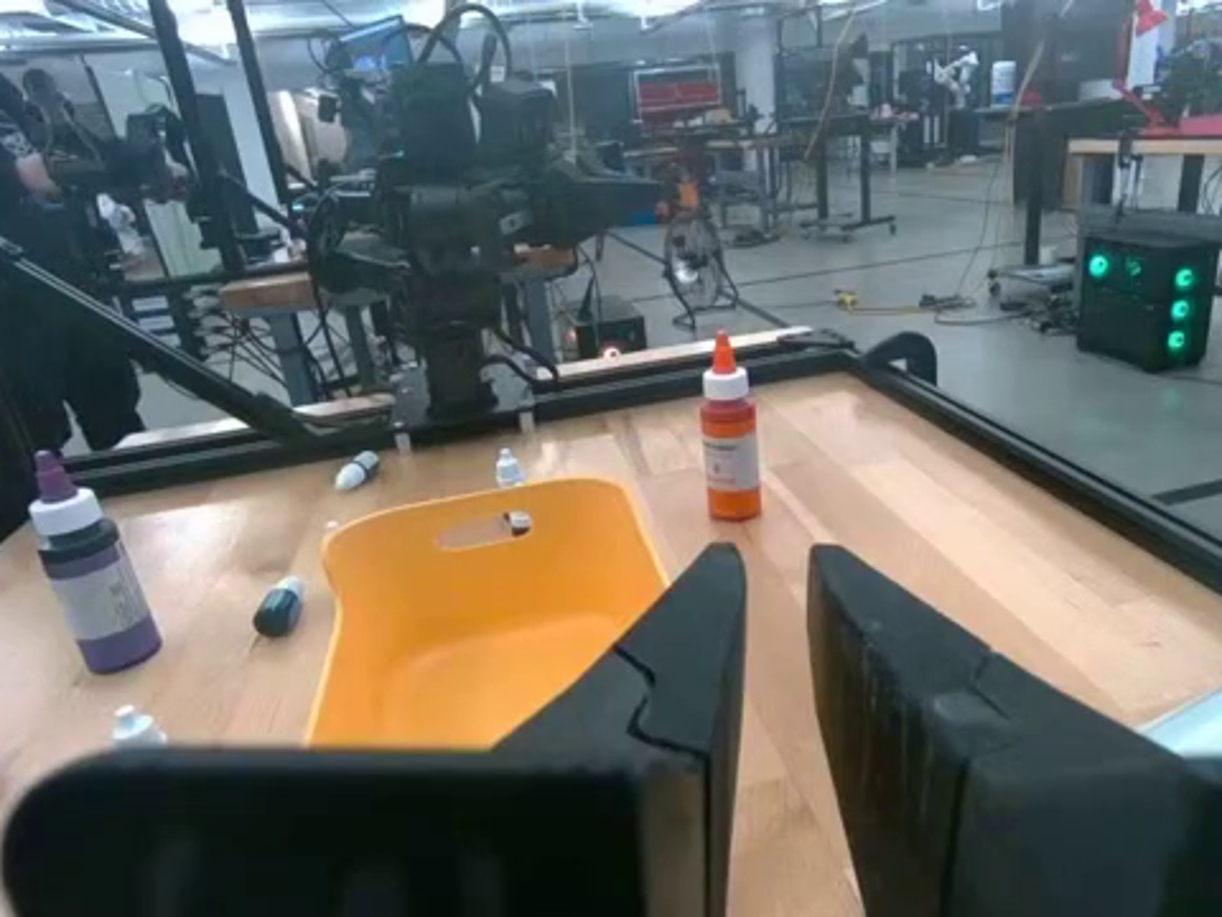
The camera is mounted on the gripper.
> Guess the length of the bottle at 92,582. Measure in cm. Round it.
It measures roughly 12 centimetres.
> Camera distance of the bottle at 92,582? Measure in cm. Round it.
I'd say 42 centimetres.
